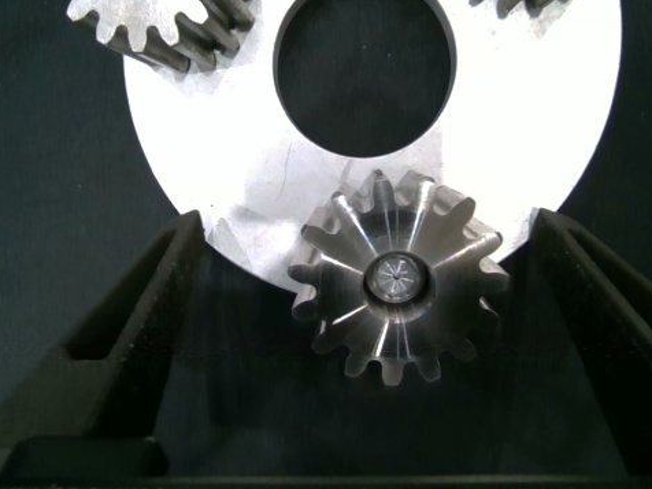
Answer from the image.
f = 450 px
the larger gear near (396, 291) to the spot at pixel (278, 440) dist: 0.079 m
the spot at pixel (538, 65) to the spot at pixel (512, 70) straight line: 0.007 m
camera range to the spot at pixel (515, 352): 0.139 m
